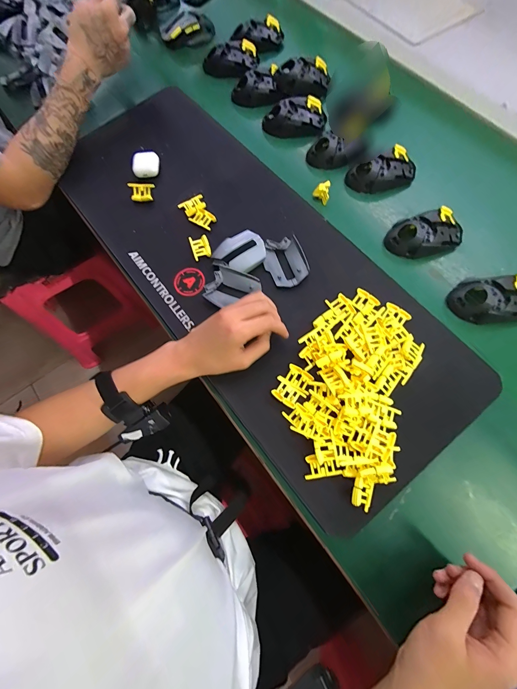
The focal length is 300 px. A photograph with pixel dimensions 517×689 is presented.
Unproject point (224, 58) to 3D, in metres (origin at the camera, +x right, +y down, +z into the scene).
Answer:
(-0.070, -0.593, 0.613)

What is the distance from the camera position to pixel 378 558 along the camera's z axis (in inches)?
13.85

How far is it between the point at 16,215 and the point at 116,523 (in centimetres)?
67.3

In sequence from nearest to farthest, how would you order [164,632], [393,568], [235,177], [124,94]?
[164,632] → [393,568] → [235,177] → [124,94]

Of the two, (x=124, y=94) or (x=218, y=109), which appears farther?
(x=124, y=94)

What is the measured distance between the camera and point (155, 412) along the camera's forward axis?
1.310 feet

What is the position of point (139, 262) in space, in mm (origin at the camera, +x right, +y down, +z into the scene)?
(-194, -133, 482)

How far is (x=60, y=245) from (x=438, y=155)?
35.27 inches

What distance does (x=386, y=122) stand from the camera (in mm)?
591

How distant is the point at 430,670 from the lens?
0.856 ft

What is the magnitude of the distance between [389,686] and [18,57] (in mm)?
1269

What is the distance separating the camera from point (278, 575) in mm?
477

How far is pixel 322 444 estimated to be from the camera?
0.364 m

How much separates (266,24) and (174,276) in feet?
2.072

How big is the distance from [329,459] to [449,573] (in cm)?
15.3

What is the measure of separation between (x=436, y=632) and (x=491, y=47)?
1.132 metres

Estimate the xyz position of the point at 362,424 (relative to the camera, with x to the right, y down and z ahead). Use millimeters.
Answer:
(131, 100, 372)

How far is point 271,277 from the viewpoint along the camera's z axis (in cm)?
44.9

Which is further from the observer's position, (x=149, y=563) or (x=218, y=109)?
(x=218, y=109)

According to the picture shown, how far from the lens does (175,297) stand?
45.6 cm

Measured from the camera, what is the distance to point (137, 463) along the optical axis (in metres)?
0.476

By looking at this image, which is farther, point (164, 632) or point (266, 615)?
point (266, 615)

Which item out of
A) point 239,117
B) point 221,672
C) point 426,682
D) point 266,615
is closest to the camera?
point 221,672
